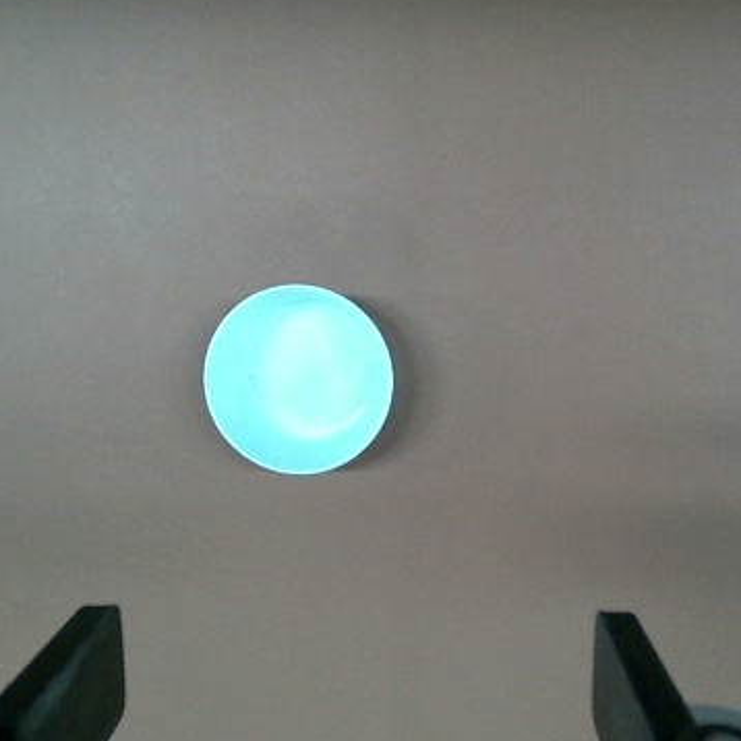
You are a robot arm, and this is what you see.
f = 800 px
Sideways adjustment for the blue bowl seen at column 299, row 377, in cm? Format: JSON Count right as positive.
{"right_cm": -6.7}

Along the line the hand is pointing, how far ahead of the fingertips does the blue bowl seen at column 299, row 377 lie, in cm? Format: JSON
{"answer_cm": 38.0}

